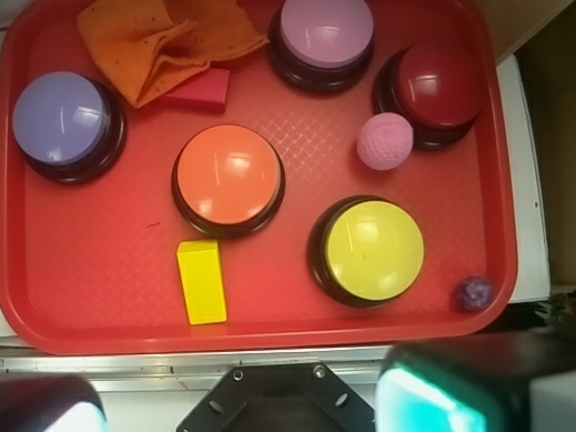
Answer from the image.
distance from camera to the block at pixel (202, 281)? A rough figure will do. About 0.27 meters.
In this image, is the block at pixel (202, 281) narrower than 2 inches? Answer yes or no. yes
